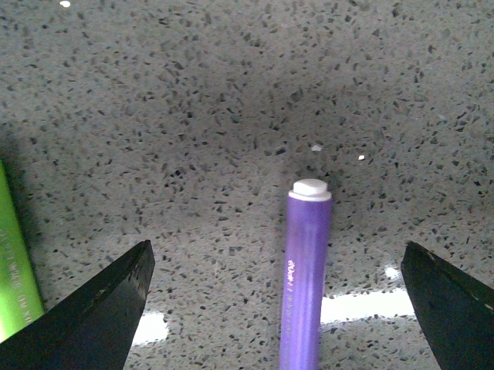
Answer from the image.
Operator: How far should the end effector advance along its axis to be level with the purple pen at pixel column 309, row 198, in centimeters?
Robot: ~1.6 cm.
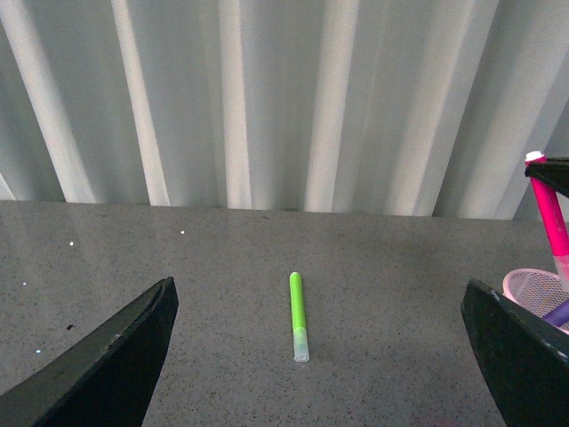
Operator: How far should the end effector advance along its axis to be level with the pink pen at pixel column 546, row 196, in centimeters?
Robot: ~18.4 cm.
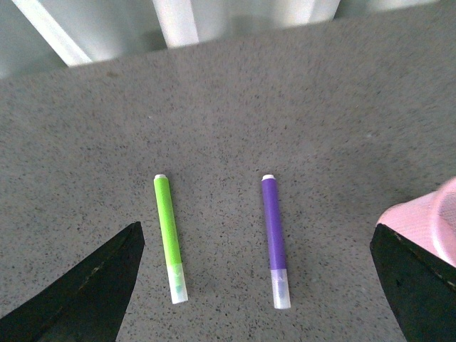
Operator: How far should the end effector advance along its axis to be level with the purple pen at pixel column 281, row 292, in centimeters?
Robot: ~10.3 cm.
